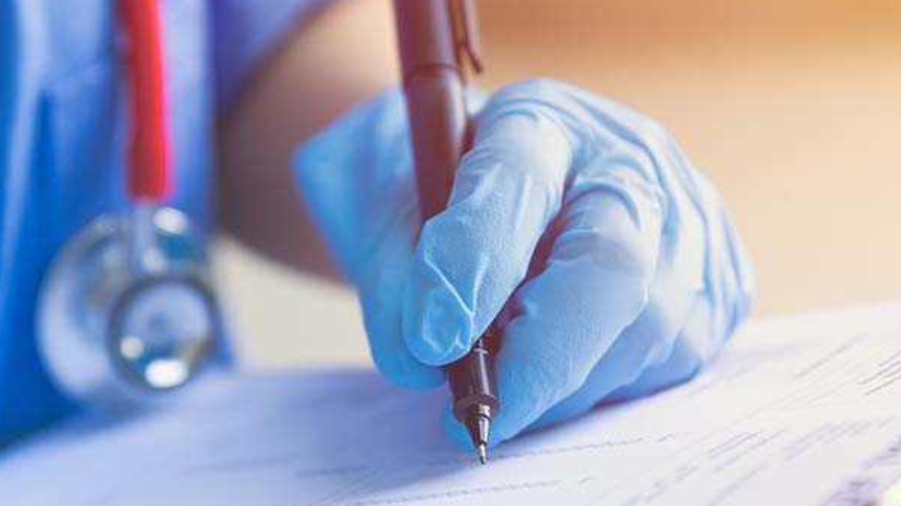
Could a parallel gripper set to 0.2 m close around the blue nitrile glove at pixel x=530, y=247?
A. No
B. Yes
B.
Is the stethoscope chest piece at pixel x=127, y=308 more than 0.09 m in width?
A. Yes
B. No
B.
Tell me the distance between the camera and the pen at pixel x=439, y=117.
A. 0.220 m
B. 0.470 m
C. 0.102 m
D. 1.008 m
B.
